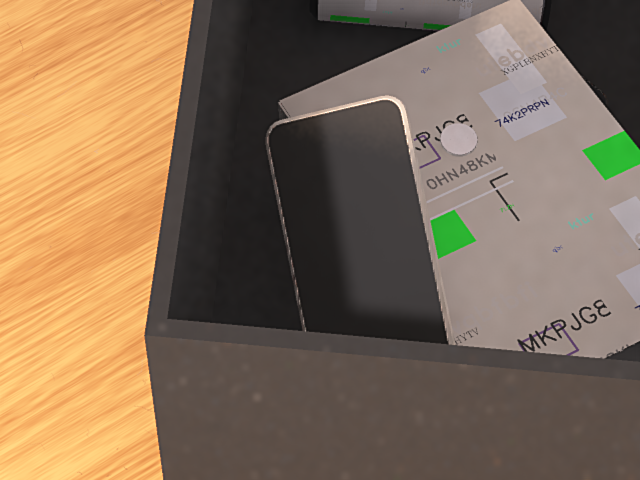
1. Checking: how far is the phone @ 358,223 from my camera right now? Answer in centimetres. Round it. Tell me briefly.
The phone @ 358,223 sits about 91 centimeters away.
2. What's the distance to the book @ 520,188 from the camera position? Answer in centimetres. Round it. Tell me briefly.
I'd estimate 96 centimeters.
3. I'd like the distance from the camera to the coin @ 458,139. Answer in centimetres. Round it. Tell me briefly.
Close to 98 centimeters.
